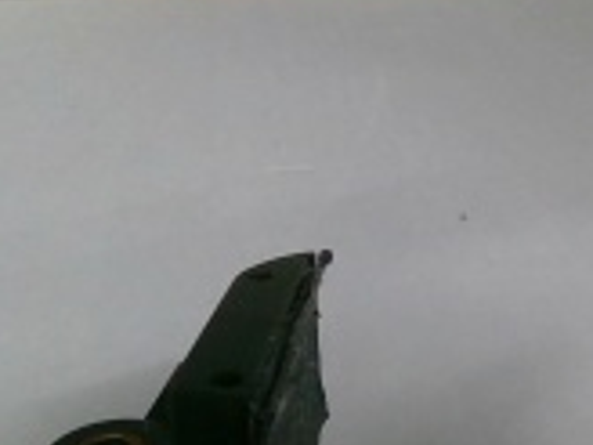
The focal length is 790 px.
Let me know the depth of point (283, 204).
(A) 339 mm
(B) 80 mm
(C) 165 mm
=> (C) 165 mm
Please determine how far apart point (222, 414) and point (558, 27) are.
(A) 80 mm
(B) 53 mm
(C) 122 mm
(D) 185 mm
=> (D) 185 mm
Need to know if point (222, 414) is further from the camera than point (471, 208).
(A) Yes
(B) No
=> (B) No
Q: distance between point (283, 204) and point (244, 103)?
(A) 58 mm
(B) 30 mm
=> (B) 30 mm
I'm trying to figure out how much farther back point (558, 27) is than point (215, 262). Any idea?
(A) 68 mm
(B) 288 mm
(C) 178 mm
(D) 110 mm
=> (A) 68 mm
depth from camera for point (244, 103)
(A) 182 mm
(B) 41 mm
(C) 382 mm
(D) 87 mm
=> (A) 182 mm
